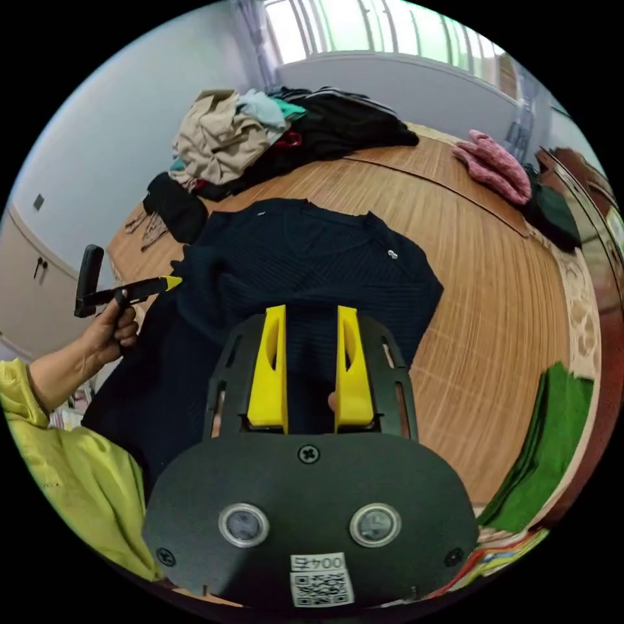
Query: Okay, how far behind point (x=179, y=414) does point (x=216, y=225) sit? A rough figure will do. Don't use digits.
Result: Twenty centimetres
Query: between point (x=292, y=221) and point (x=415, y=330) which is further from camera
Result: Point (x=292, y=221)
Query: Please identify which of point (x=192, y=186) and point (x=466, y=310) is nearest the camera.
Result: Point (x=466, y=310)
